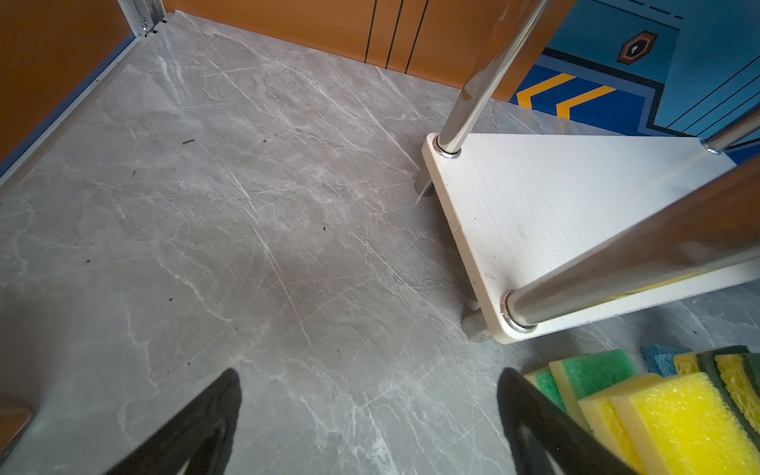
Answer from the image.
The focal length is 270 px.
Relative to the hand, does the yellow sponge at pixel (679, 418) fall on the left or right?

The side of the gripper that the yellow sponge at pixel (679, 418) is on is the right.

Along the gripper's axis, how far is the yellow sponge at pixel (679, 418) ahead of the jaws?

The yellow sponge at pixel (679, 418) lies ahead of the gripper tips, along the gripper axis, by 0.038 m.

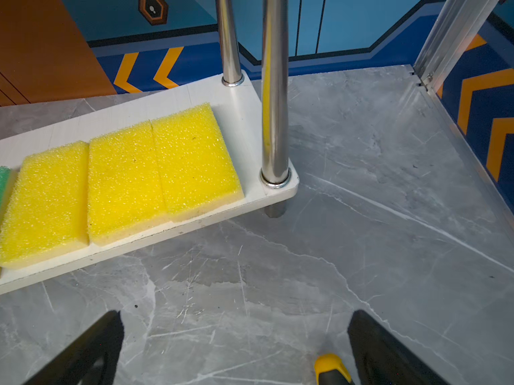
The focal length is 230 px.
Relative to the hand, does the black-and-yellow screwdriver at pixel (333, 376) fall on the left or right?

The side of the gripper that the black-and-yellow screwdriver at pixel (333, 376) is on is the right.

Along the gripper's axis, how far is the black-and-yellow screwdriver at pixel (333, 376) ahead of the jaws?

The black-and-yellow screwdriver at pixel (333, 376) lies ahead of the gripper tips, along the gripper axis, by 0.032 m.

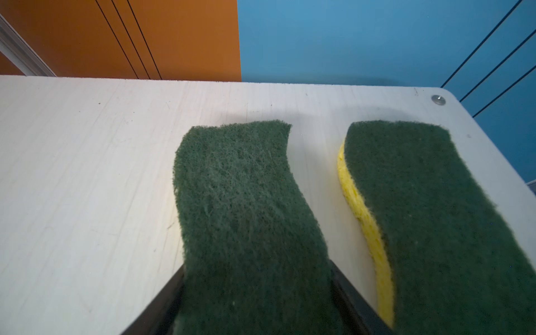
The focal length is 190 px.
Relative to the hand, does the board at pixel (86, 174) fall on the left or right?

The side of the gripper that the board at pixel (86, 174) is on is the left.

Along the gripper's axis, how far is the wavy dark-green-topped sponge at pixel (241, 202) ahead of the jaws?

The wavy dark-green-topped sponge at pixel (241, 202) lies ahead of the gripper tips, along the gripper axis, by 0.014 m.

